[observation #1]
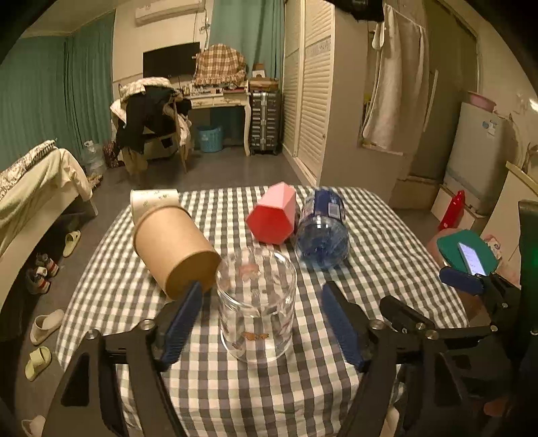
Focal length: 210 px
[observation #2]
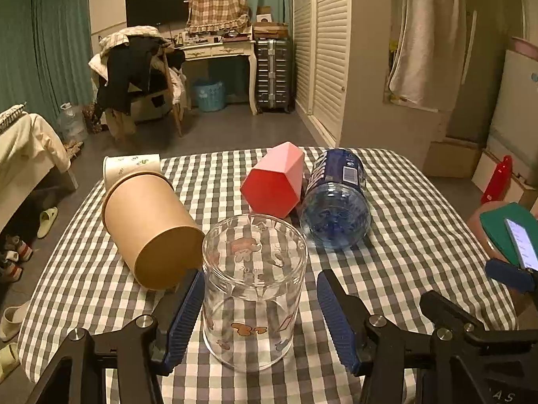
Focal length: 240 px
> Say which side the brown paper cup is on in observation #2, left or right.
Left
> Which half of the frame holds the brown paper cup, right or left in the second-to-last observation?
Left
